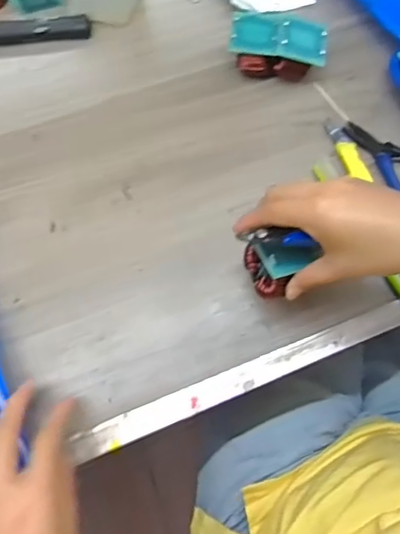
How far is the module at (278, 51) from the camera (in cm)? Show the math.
Opposite edges: (229, 46), (327, 46)
Physical span ≈ 9.3 cm
Apparent span = 327 − 229 = 98 px
Focal length ≈ 510 px
Depth = focal length × physical span ÷ apparent span = 510 × 9.3 ÷ 98 = 48.4 cm
